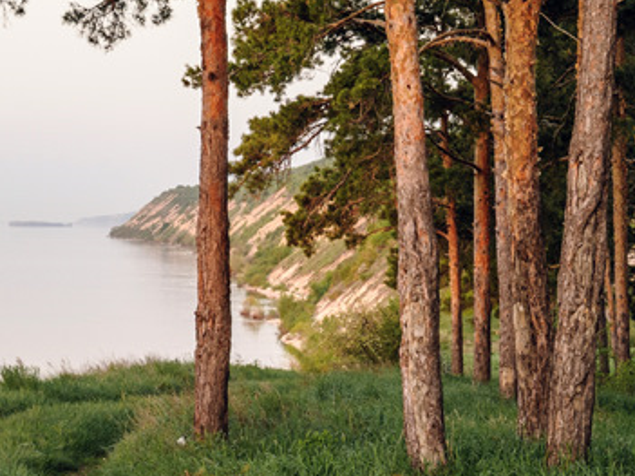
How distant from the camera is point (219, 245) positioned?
12055 mm

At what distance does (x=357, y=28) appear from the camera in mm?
19752

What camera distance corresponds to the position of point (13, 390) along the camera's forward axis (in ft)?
52.3

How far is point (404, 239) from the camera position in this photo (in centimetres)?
1045

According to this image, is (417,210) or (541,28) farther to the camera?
(541,28)

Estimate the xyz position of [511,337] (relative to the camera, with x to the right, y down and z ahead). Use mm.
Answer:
(3296, 1659, 17735)

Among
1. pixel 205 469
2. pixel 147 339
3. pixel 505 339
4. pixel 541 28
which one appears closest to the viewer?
pixel 205 469

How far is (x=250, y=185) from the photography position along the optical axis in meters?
18.5

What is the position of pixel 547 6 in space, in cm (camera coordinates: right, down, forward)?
(492, -508, 2106)

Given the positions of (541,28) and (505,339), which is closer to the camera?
(505,339)

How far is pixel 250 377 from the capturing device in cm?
2074

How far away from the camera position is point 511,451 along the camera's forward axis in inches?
419

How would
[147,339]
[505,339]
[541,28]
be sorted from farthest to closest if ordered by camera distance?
1. [147,339]
2. [541,28]
3. [505,339]

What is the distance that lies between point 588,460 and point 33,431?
6.64 metres

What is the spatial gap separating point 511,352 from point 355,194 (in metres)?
4.79

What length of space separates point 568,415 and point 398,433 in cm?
218

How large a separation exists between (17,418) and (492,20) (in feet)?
31.8

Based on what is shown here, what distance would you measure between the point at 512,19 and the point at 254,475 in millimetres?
6482

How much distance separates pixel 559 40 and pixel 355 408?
37.5 feet

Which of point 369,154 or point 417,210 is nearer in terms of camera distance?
point 417,210

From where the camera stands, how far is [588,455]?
1017 cm

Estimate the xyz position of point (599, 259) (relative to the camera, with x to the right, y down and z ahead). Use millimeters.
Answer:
(2833, 168, 10388)

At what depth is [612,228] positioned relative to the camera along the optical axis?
91.3 ft
